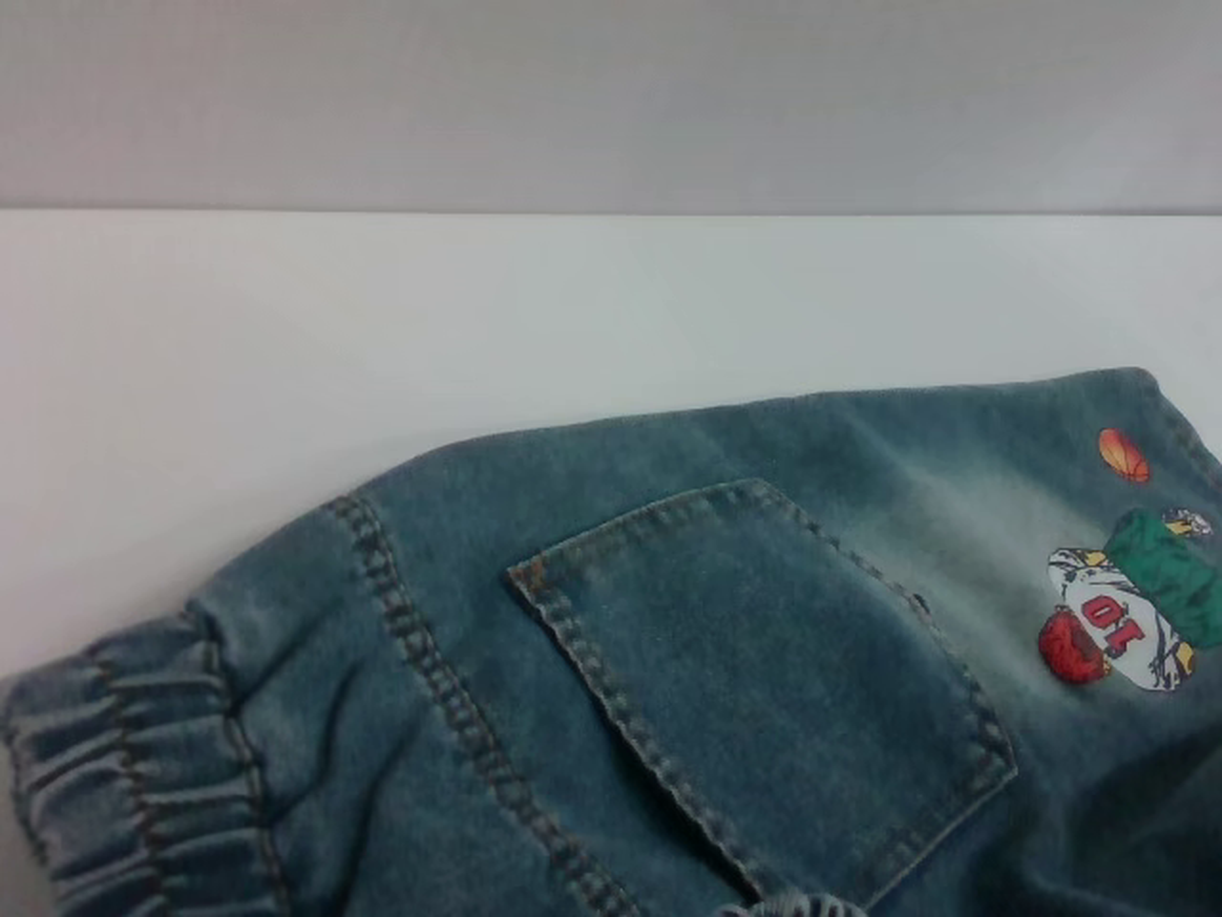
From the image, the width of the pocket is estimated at 4.7 inches.
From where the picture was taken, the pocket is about 12.9 inches away.
